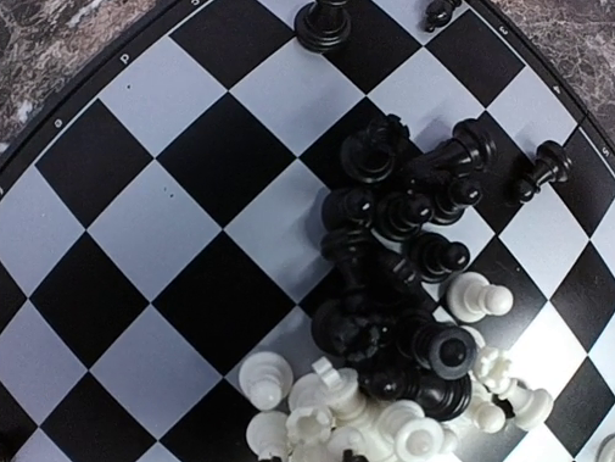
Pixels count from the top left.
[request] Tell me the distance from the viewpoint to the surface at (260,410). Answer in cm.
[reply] Estimated at 11.8 cm.
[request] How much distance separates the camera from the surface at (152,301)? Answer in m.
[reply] The surface at (152,301) sits about 0.120 m away.
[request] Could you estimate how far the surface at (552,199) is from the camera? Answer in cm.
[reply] I'd estimate 13.6 cm.
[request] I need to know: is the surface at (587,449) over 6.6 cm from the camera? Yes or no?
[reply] yes
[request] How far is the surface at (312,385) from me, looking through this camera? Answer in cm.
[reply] 10.1 cm from the camera.
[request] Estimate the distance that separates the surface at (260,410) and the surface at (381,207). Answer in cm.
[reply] About 7.1 cm apart.
